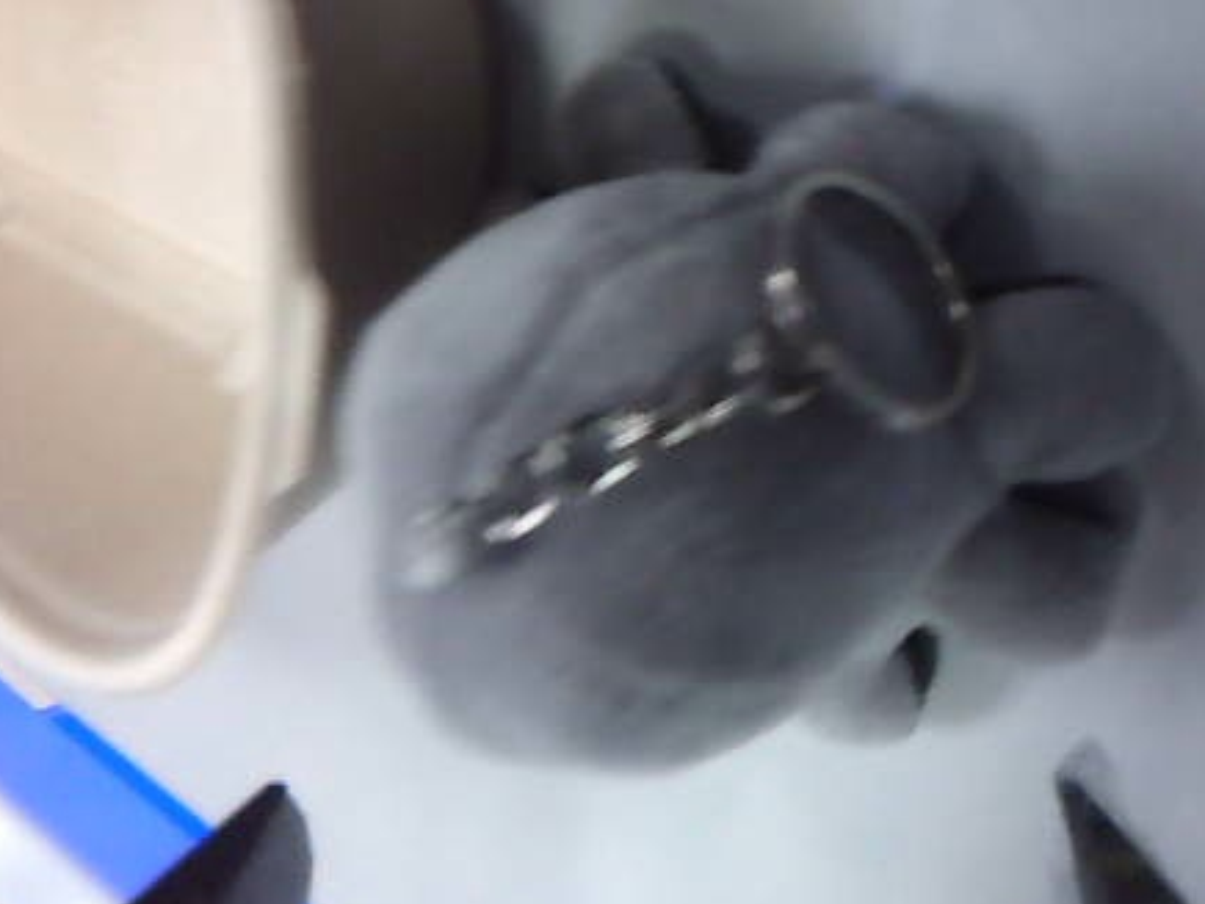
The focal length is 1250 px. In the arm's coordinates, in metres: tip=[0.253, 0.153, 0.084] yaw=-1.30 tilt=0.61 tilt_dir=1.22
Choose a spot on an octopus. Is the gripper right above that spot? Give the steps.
Octopus: pixel (697, 529)
Where the gripper would land: (763, 716)
Offset right in the picture ≈ -0.004 m
Offset up in the picture ≈ 0.018 m
Picture right, in the arm's axes = (cos(yaw), sin(yaw)) = (cos(-1.30), sin(-1.30)) = (0.267, -0.964)
Picture up, in the arm's axes = (-sin(yaw), cos(yaw)) = (0.964, 0.267)
Move = offset right × picture right + offset up × picture up = -0.004 × (0.267, -0.964) + 0.018 × (0.964, 0.267) = (0.016, 0.009) m
Target = tip + move = (0.253, 0.153) + (0.016, 0.009) = (0.269, 0.162) m
Length of the move = √(0.016² + 0.009²) = 0.018 m
Lined up (within 0.02 m)? 0.018 < 0.02, so yes
